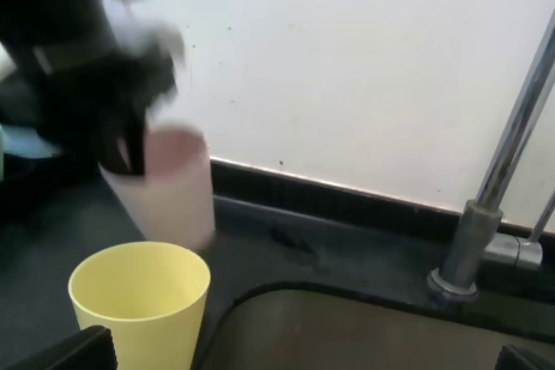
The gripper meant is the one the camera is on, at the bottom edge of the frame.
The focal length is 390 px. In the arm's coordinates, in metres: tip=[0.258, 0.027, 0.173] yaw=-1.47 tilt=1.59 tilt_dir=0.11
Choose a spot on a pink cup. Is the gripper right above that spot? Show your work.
Pink cup: at (176, 193)
Spot straight below the gripper: below the image
Error right in the image ≈ -0.090 m
Error up in the image ≈ 0.185 m
Image right, in the arm's axes = (cos(yaw), sin(yaw)) = (cos(-1.47), sin(-1.47)) = (0.101, -0.995)
Image up, in the arm's axes = (-sin(yaw), cos(yaw)) = (0.995, 0.101)
Move = error right * image right + error up * image up = -0.090 * (0.101, -0.995) + 0.185 * (0.995, 0.101) = (0.175, 0.108) m
New position = tip + move = (0.258, 0.027) + (0.175, 0.108) = (0.433, 0.135) m
Length of the move = sqrt(0.175^2 + 0.108^2) = 0.206 m
Lined up (within 0.02 m)? 0.206 >= 0.02, so no
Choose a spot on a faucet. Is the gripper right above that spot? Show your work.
Faucet: at (502, 175)
Spot straight below the gripper: below the image
Error right in the image ≈ 0.180 m
Error up in the image ≈ 0.269 m
Image right, in the arm's axes = (cos(yaw), sin(yaw)) = (cos(-1.47), sin(-1.47)) = (0.101, -0.995)
Image up, in the arm's axes = (-sin(yaw), cos(yaw)) = (0.995, 0.101)
Move = error right * image right + error up * image up = 0.180 * (0.101, -0.995) + 0.269 * (0.995, 0.101) = (0.286, -0.152) m
New position = tip + move = (0.258, 0.027) + (0.286, -0.152) = (0.544, -0.125) m
Length of the move = sqrt(0.286^2 + (-0.152)^2) = 0.324 m
Lined up (within 0.02 m)? 0.324 >= 0.02, so no
